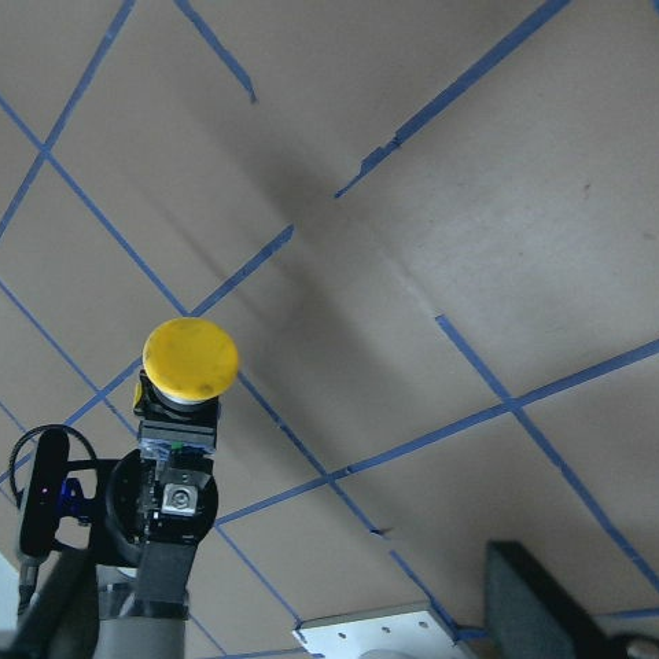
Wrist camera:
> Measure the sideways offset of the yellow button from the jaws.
5.1 cm left.
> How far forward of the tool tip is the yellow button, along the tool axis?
Around 30.6 cm to go.
